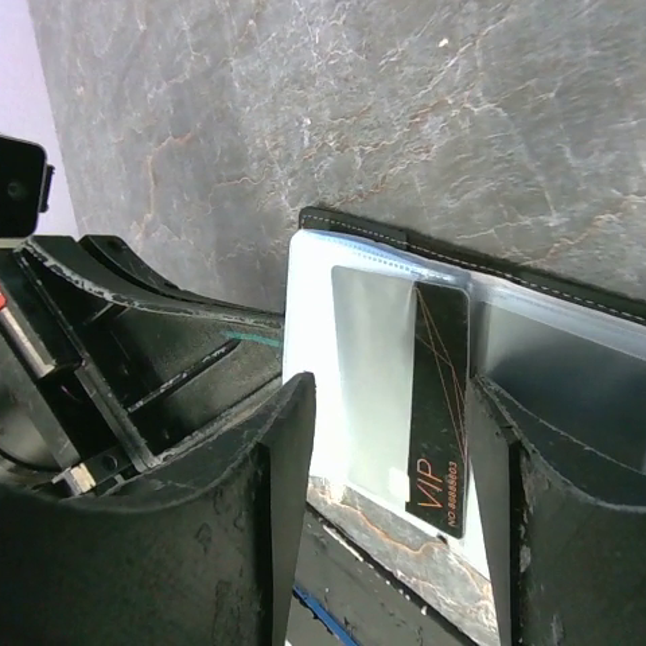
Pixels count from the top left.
1. Would the gripper have to move left or right to meet the black VIP credit card?
right
